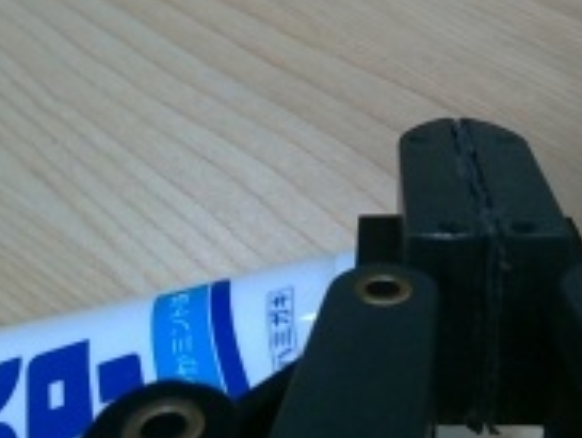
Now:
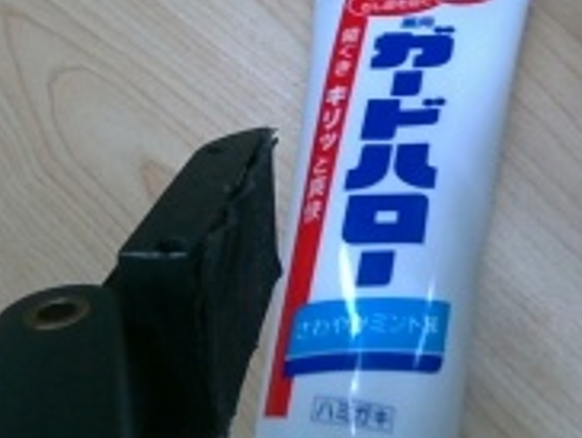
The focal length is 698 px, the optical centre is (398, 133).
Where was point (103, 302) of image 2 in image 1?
on the gripper
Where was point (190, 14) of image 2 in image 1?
out of view
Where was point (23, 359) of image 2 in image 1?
on the gripper
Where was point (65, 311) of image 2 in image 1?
on the gripper
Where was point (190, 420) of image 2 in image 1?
on the gripper
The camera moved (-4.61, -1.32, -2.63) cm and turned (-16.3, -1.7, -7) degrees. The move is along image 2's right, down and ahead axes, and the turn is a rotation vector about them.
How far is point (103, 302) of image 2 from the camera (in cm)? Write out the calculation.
Same point in image 1: it moves with the camera, so can't triangulate
Estimated depth ~ 6.7 cm
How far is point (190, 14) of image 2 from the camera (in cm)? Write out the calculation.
Same point in image 1: out of view, so can't triangulate
Estimated depth ~ 20.6 cm
